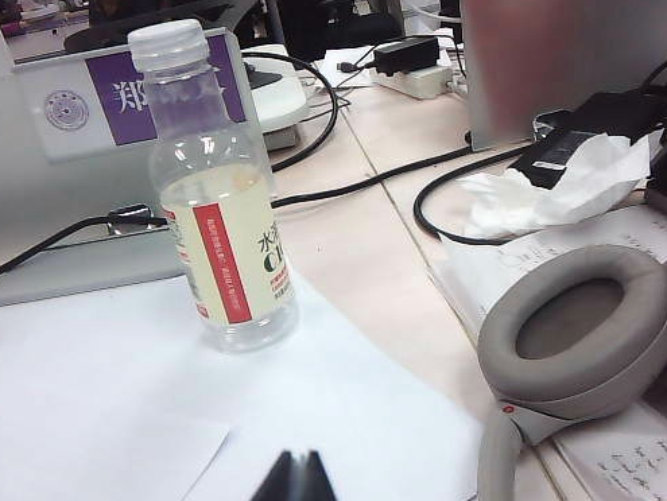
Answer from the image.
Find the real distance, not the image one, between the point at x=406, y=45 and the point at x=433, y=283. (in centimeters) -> 50.5 cm
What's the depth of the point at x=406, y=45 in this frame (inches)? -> 32.7 in
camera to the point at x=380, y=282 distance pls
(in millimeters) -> 446 mm
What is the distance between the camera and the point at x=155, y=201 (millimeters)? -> 604 mm
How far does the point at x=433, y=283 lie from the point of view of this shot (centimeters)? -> 43.2 cm
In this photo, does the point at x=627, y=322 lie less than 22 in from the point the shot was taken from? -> Yes
